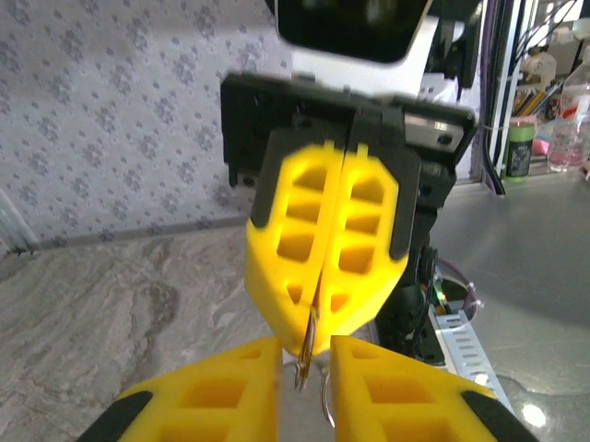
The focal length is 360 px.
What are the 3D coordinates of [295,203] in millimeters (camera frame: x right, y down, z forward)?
(-1, -6, 115)

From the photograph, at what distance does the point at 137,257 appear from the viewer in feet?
2.25

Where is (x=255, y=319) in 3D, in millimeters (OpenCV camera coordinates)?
(-63, 141, 522)

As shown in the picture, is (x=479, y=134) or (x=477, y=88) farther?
(x=479, y=134)

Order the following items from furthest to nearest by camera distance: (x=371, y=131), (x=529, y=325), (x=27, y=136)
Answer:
(x=27, y=136) → (x=529, y=325) → (x=371, y=131)

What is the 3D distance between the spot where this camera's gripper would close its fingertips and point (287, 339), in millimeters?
17

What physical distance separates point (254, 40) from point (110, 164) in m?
0.38

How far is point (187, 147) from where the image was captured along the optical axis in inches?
28.09

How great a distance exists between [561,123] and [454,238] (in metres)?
0.34

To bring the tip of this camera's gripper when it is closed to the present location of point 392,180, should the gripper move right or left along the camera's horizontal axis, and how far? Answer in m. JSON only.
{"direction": "right", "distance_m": 0.029}

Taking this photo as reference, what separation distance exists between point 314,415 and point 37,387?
375mm

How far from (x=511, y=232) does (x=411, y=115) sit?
549 millimetres

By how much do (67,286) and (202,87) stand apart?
43.3 centimetres

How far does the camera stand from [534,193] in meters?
0.67

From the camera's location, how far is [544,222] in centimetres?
60.6

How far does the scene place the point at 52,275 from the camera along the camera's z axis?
0.68 m

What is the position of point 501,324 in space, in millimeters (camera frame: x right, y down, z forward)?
(258, 132, 457)

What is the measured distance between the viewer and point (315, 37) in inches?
4.80

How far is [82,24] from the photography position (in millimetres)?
590

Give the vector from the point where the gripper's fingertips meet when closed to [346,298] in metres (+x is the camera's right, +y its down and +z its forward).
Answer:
(0.012, -0.012, 0.013)

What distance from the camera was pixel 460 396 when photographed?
0.204 feet

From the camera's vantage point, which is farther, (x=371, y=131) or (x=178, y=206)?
(x=178, y=206)

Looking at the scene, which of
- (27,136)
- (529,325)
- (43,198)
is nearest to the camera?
(529,325)

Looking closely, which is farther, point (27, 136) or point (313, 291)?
point (27, 136)

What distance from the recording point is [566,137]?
0.69m

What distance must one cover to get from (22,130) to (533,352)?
2.990ft

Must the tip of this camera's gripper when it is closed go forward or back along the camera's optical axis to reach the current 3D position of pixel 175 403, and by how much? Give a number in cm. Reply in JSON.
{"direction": "back", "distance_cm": 3.1}
